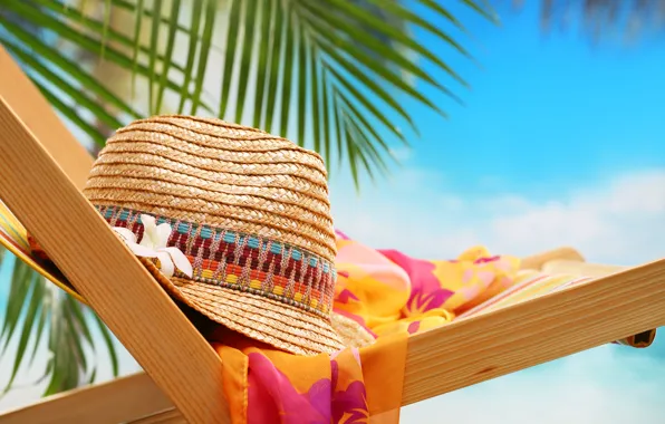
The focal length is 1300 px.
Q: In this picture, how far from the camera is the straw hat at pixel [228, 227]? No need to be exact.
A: 94cm
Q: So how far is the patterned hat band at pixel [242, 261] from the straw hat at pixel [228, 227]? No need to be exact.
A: 3cm
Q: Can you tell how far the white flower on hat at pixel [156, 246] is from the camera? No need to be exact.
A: 90cm
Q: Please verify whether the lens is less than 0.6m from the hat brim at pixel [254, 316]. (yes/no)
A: No
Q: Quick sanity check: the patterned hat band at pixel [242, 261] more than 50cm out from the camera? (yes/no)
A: Yes
